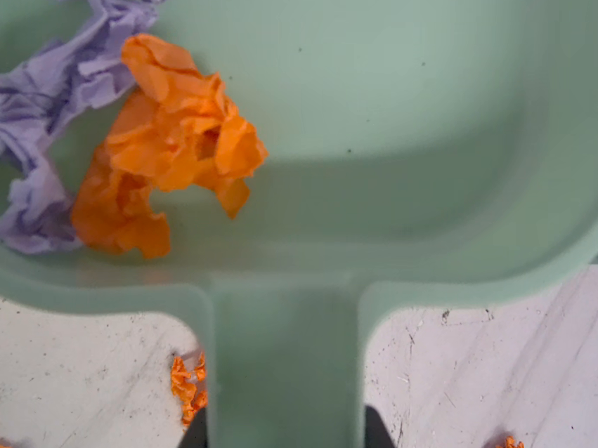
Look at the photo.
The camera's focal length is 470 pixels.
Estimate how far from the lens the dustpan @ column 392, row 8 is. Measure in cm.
11.3
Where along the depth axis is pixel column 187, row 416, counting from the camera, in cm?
34.9
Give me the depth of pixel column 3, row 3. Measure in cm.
10.0
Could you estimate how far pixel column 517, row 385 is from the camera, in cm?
43.9
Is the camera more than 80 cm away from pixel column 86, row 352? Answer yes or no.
no
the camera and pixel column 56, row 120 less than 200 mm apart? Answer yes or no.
yes
